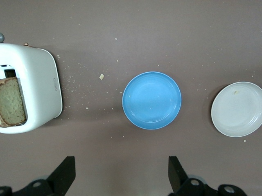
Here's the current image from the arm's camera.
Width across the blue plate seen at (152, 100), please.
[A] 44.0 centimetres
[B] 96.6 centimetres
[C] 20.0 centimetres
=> [C]
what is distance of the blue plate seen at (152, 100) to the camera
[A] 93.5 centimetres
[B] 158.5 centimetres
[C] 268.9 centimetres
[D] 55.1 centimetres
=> [D]
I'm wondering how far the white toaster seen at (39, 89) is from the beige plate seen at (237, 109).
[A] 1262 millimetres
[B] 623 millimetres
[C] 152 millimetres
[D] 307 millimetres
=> [B]
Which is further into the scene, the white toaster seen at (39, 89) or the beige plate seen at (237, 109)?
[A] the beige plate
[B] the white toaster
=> [A]
